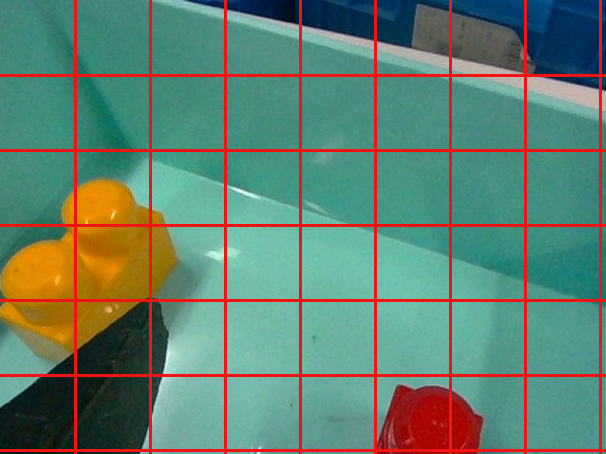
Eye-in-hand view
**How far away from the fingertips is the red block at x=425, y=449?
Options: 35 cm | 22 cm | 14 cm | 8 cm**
8 cm

